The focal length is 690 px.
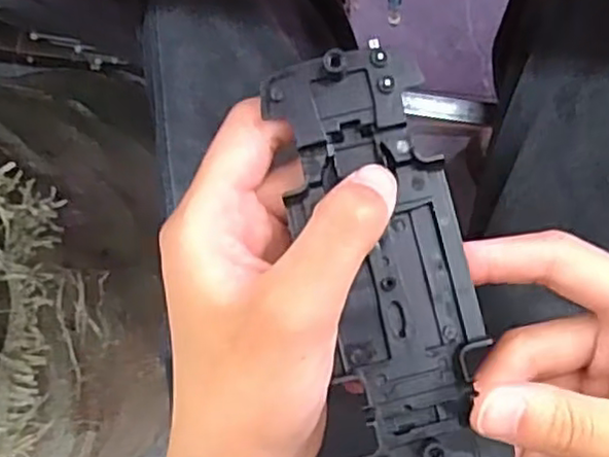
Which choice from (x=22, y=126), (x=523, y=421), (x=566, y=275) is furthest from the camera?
(x=22, y=126)

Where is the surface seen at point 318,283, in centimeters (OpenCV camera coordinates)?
(0.4, 1.4, 17.6)

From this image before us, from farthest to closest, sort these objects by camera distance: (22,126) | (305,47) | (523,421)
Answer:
1. (22,126)
2. (305,47)
3. (523,421)

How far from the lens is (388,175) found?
195mm

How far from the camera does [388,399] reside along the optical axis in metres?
0.194

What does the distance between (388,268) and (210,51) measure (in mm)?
280

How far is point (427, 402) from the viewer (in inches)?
7.64

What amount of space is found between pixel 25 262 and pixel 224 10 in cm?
21.4

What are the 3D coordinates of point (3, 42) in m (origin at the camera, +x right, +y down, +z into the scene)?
(-0.336, -0.209, 0.847)

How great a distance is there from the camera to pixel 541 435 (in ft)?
0.561

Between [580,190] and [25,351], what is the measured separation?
37.9 cm

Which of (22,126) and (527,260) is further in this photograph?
(22,126)

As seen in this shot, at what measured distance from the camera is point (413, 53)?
0.954 m

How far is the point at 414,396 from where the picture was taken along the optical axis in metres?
0.194

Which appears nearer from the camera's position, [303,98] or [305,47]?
[303,98]

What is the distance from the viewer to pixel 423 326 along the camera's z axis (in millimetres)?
198

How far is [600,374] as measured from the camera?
201 millimetres

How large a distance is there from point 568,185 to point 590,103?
5.3cm

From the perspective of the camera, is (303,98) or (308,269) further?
(303,98)

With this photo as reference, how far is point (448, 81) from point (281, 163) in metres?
0.781

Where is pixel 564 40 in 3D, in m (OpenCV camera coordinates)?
(0.168, -0.121, 0.439)

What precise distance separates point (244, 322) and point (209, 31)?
299 millimetres

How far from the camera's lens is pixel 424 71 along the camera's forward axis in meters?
0.952
